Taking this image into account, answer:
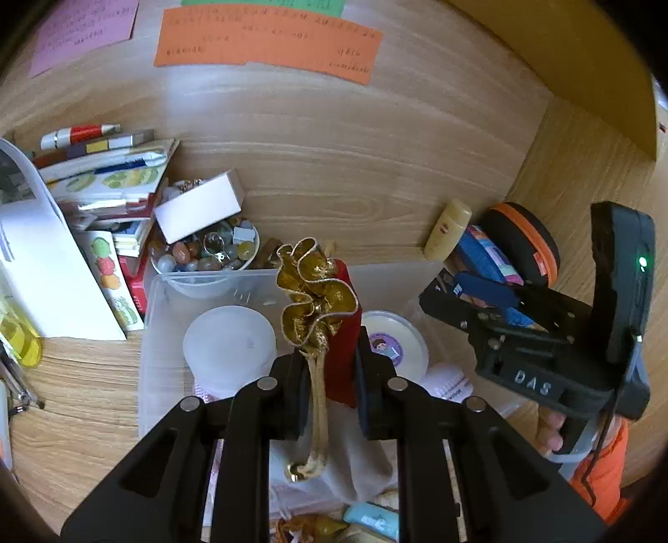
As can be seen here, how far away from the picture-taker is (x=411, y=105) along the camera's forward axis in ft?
0.769

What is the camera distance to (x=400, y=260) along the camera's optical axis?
1.192 ft

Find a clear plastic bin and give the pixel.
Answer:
(163,301)

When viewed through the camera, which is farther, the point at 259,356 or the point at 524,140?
the point at 524,140

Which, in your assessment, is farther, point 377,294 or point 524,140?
point 524,140

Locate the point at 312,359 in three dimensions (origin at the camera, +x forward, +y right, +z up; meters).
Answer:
(0.095, -0.008, -0.035)

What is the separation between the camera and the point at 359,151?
0.264 m

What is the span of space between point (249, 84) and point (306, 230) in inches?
7.37

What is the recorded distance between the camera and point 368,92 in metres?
0.215

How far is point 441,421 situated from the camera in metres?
0.065

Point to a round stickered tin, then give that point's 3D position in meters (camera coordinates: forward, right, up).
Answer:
[397,342], at (0.175, 0.046, -0.052)

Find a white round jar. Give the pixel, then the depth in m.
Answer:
(229, 342), 0.153 m

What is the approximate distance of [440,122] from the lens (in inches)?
10.13

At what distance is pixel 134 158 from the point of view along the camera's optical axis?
13.4 centimetres

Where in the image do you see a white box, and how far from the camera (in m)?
(196, 209), 0.180 m

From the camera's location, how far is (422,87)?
220 millimetres

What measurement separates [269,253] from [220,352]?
0.538 feet

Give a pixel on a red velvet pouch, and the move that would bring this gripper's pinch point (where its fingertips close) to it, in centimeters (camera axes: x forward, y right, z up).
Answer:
[347,322], offset (-2.9, 0.6, 1.4)

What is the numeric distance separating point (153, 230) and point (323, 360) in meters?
0.189

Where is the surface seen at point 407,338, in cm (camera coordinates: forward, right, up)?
(17.8, 5.4, -5.0)

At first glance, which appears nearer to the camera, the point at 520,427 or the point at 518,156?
the point at 520,427

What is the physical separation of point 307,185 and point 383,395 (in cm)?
24.6
